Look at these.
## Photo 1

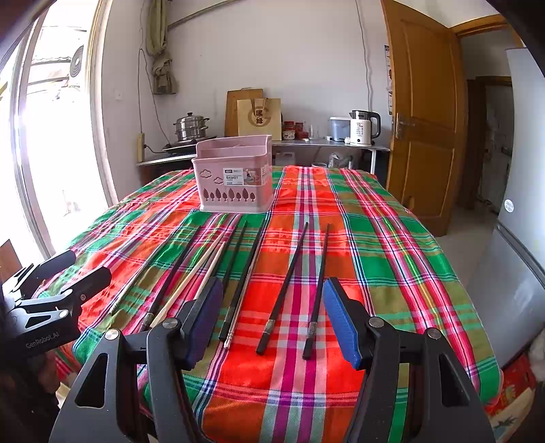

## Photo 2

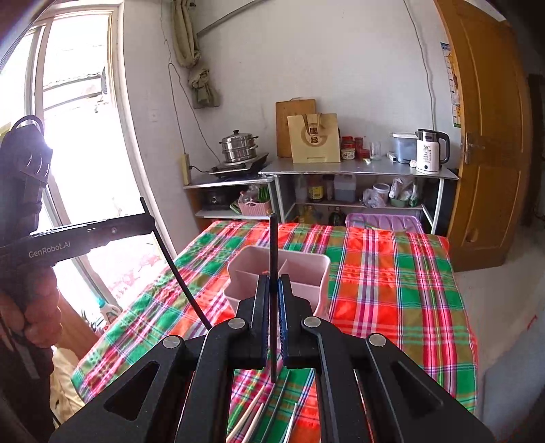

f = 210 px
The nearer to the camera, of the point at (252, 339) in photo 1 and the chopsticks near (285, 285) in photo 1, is the point at (252, 339) in photo 1.
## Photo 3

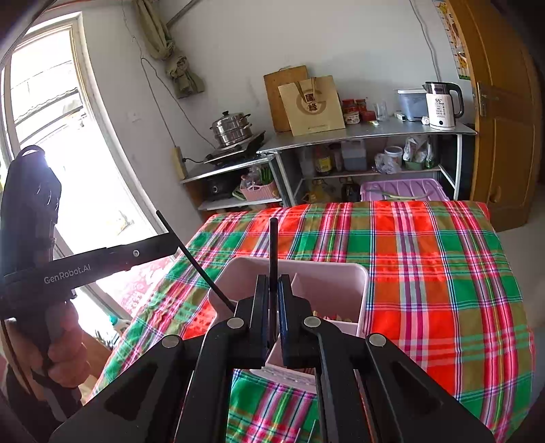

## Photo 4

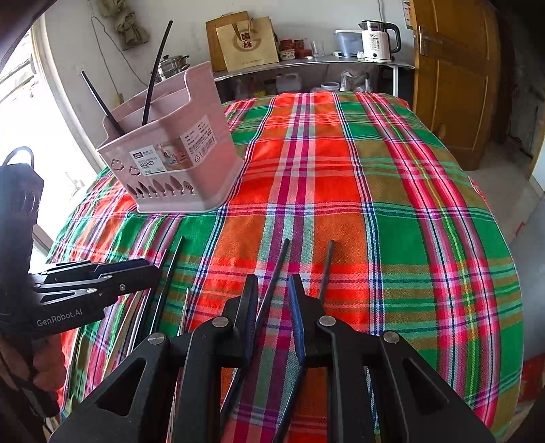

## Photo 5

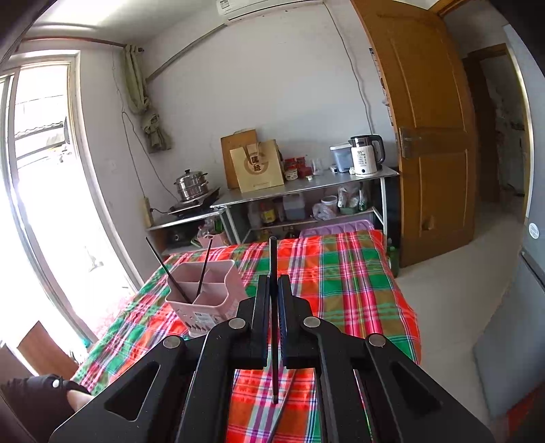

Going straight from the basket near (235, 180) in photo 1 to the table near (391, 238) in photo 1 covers 29 cm.
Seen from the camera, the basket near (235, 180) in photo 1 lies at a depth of 37 cm.
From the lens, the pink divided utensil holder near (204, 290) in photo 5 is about 38 cm away.
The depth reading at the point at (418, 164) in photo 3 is 104 cm.
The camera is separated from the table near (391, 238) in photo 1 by 29 cm.
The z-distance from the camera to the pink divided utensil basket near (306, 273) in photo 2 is 33 cm.
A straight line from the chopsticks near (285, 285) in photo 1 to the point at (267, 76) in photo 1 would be 175 cm long.
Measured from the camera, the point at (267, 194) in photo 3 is 122 cm away.
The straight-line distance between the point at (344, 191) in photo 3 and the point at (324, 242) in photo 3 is 116 cm.
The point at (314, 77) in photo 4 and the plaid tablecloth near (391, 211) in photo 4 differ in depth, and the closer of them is the plaid tablecloth near (391, 211) in photo 4.
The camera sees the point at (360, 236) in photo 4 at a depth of 15 cm.
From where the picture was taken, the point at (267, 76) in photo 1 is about 139 cm away.
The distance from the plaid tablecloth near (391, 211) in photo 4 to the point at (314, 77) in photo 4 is 143 cm.
